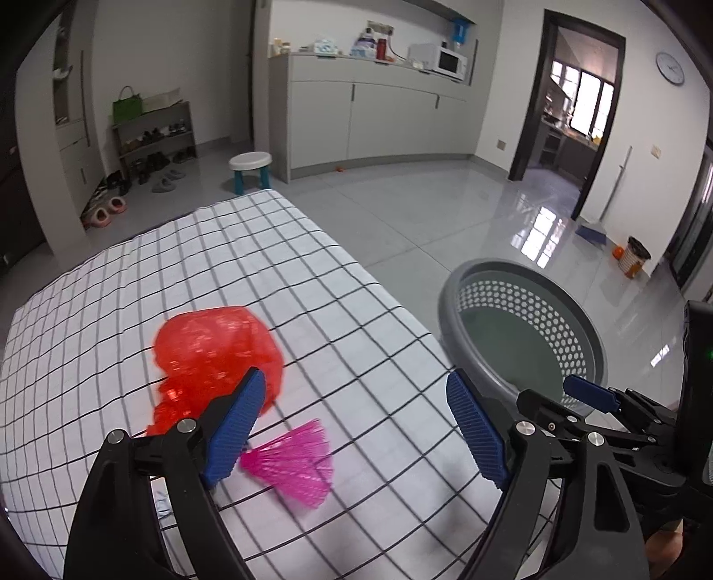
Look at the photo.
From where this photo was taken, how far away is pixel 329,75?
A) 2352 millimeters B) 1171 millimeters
B) 1171 millimeters
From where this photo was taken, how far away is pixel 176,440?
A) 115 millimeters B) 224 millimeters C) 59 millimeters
C) 59 millimeters
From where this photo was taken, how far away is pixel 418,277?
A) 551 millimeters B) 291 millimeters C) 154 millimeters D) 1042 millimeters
D) 1042 millimeters
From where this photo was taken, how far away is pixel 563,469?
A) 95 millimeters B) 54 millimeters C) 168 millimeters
B) 54 millimeters
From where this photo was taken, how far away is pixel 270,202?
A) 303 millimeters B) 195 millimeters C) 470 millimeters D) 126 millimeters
C) 470 millimeters
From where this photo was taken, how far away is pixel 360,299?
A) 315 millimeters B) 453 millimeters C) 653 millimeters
A) 315 millimeters
